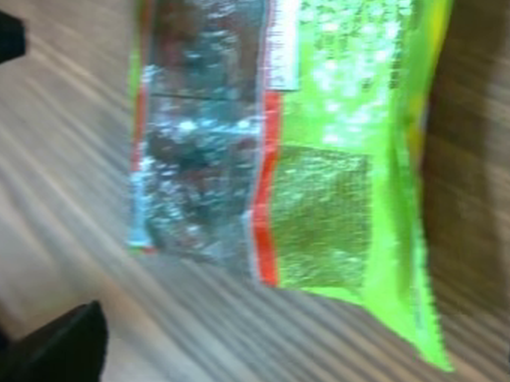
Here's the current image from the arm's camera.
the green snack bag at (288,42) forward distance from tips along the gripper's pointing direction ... 0.103 metres.
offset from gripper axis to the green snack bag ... Left: 0.008 metres / up: 0.034 metres.
